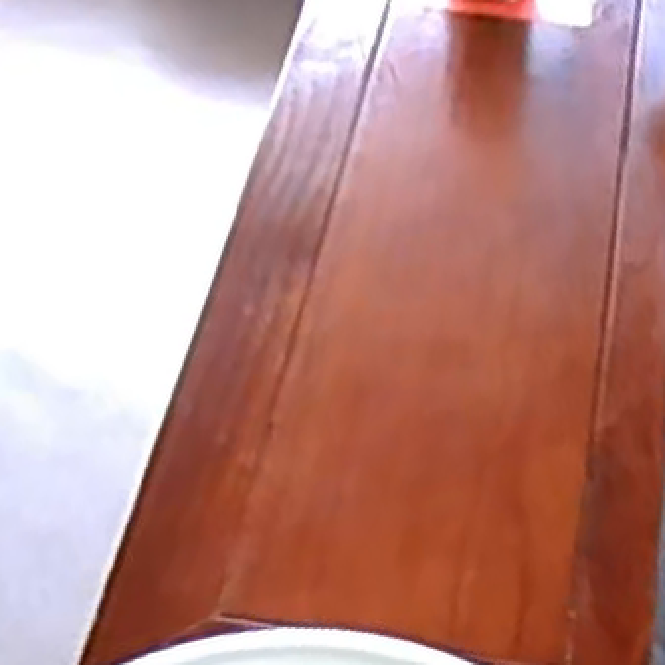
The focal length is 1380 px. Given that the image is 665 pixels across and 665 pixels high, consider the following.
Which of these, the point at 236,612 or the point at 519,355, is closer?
the point at 236,612

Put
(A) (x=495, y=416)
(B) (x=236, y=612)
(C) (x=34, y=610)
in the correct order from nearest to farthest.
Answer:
1. (B) (x=236, y=612)
2. (A) (x=495, y=416)
3. (C) (x=34, y=610)

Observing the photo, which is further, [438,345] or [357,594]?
[438,345]

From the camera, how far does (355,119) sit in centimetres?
111.6

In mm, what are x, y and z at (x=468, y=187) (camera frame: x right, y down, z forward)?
(105, -112, 1073)

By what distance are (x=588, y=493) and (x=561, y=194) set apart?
28.0 centimetres

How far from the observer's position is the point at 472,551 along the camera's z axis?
33.76 inches

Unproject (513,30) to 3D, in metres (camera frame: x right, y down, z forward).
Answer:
(0.158, -0.260, 1.212)

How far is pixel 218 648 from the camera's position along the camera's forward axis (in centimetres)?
66.5

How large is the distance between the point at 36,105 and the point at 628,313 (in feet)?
4.75

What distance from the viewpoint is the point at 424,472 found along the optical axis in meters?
0.90

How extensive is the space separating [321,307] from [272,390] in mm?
82

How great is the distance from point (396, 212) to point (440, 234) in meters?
0.04

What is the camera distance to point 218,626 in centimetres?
83.1

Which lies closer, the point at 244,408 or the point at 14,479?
the point at 244,408

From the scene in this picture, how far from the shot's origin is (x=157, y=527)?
0.87 metres

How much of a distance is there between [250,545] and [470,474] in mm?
152

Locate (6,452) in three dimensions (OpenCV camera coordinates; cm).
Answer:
(-41.3, 15.4, 177.9)

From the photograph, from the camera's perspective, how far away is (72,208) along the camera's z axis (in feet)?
6.65

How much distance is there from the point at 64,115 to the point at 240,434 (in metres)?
1.37

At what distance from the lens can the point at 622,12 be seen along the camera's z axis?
3.931 feet

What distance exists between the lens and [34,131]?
2.17 m

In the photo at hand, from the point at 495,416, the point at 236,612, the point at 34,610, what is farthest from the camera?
the point at 34,610
